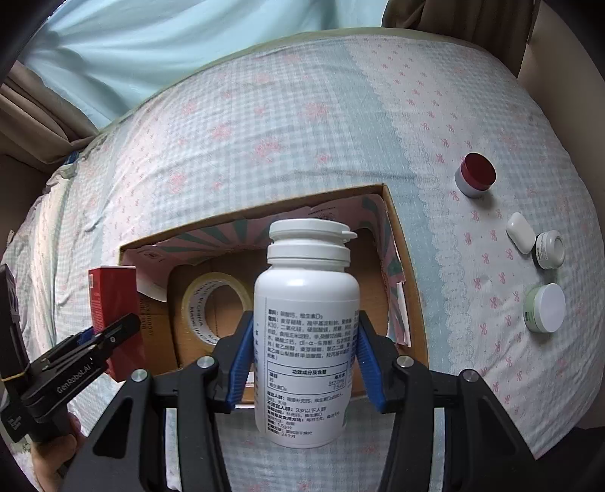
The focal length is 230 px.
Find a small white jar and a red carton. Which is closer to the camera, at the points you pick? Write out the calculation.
Small white jar: at (305, 298), depth ≈ 8.5 cm
Red carton: at (112, 286), depth ≈ 16.7 cm
Compare the depths: 8.5 < 16.7
Closer to the camera: small white jar
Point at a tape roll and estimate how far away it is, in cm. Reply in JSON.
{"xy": [196, 296], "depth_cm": 26.7}
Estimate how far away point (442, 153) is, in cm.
27.1
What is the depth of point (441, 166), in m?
0.268
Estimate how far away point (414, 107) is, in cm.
29.1
